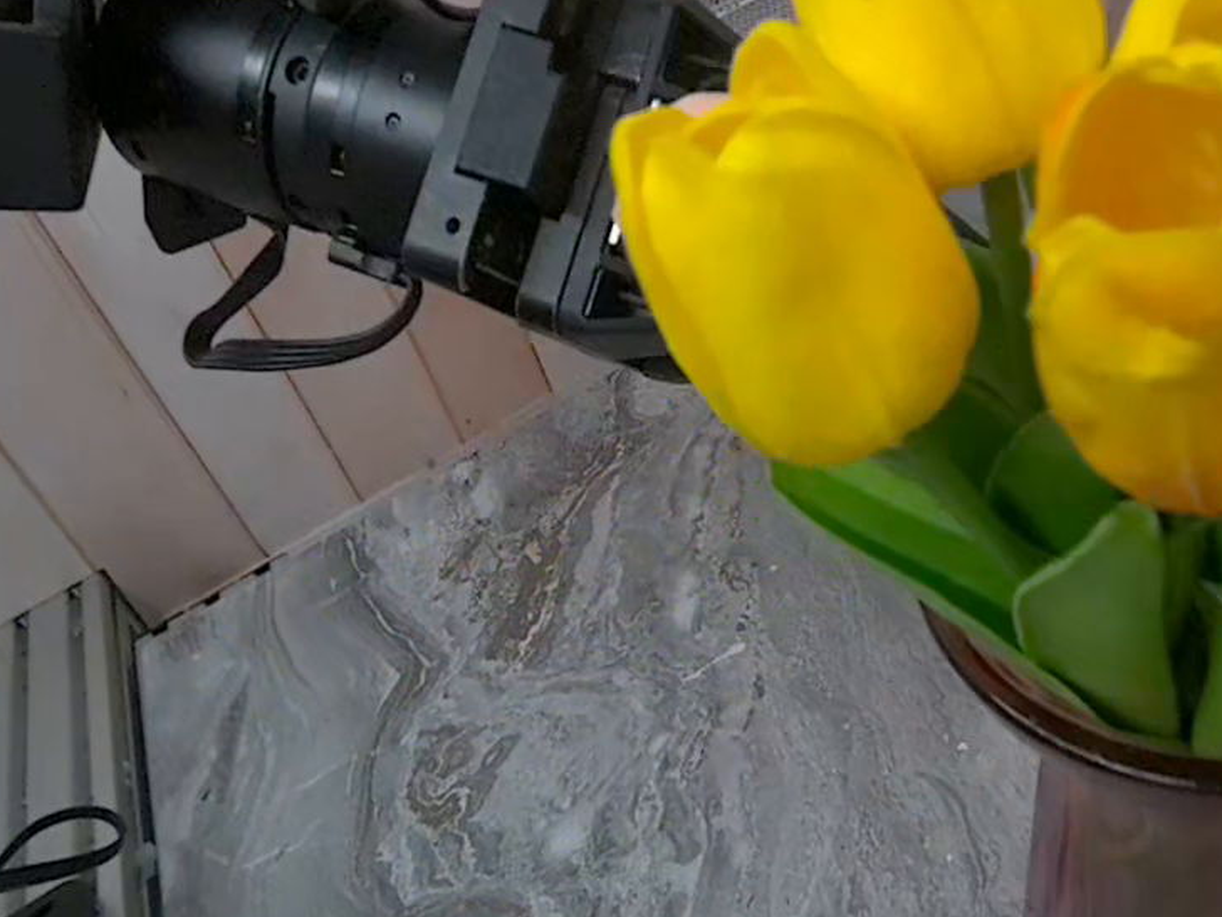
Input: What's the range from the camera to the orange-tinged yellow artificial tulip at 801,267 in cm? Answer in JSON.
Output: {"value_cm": 11.3}
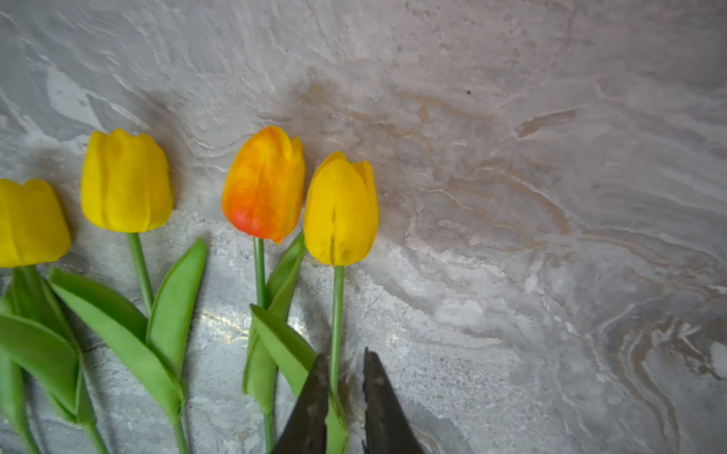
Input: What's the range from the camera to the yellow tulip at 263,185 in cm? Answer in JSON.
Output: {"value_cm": 10.1}
